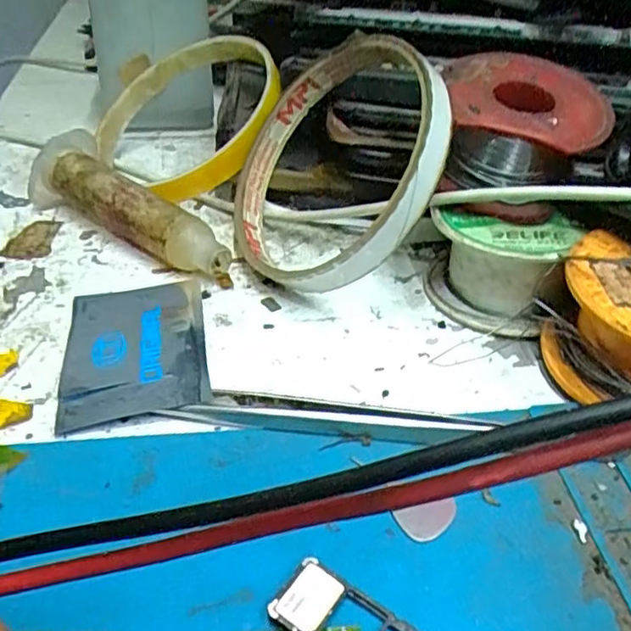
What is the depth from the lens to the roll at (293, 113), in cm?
20.5
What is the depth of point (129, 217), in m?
0.217
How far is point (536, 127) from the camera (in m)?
0.182
